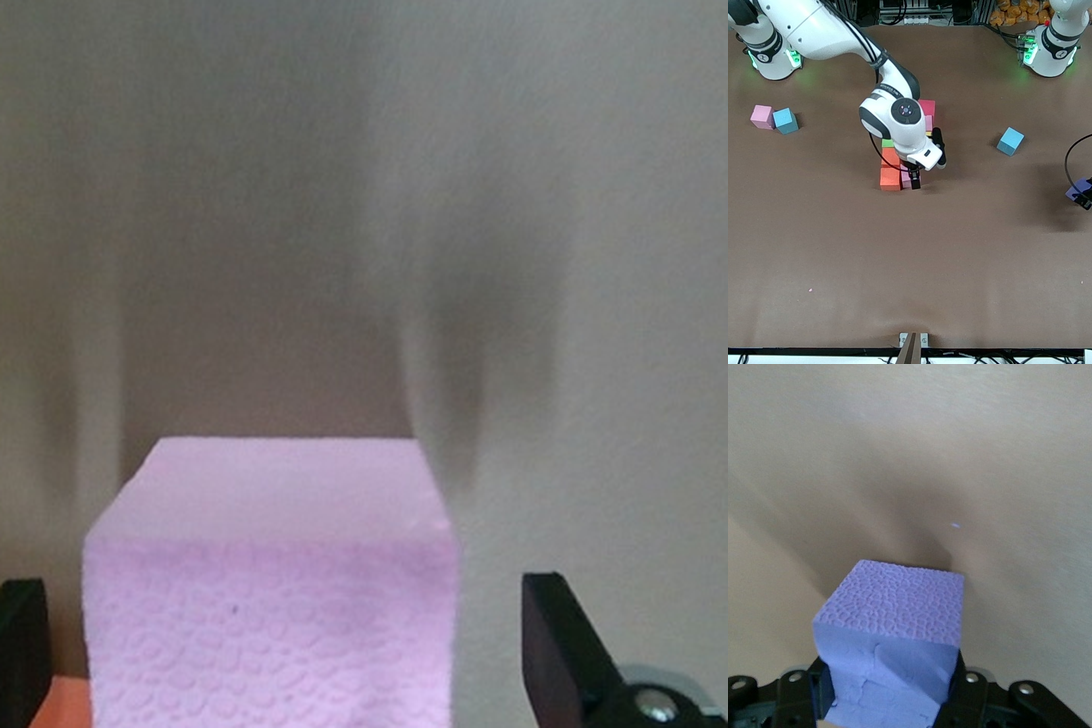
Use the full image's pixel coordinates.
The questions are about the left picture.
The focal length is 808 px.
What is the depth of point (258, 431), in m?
0.190
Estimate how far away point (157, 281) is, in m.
0.187
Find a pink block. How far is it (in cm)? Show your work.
Position in the image: (273, 624)
Edge pixels: (84, 613), (454, 613)
Size in the image = 454 - 84 = 370 px
Physical size ~ 5.9 cm
Distance from the camera = focal length * physical size / size in the image = 808 * 5.9 / 370 = 12.9 cm
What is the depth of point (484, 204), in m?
0.188
